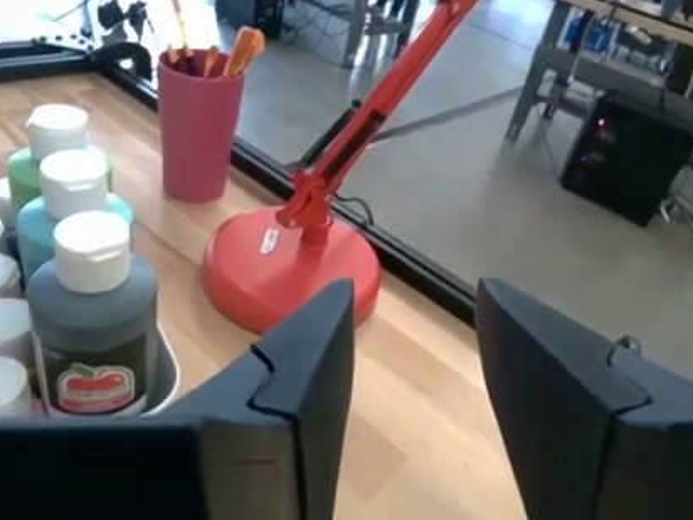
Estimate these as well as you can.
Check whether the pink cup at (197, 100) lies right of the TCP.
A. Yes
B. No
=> B. No
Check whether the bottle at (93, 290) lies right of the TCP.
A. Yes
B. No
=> B. No
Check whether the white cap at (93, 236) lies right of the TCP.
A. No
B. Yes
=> A. No
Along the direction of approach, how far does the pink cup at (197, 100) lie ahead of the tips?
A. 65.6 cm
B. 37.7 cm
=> B. 37.7 cm
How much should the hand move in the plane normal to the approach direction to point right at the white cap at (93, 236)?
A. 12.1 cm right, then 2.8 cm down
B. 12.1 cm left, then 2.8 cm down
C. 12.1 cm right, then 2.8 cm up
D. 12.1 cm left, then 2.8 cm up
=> B. 12.1 cm left, then 2.8 cm down
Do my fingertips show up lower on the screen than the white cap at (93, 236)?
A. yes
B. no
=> A. yes
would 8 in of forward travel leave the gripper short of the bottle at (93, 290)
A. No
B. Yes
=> A. No
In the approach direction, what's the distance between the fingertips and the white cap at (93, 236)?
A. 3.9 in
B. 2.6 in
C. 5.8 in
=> A. 3.9 in
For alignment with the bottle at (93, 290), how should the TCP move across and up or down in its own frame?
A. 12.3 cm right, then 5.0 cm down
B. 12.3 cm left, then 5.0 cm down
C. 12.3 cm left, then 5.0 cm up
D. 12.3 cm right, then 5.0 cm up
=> B. 12.3 cm left, then 5.0 cm down
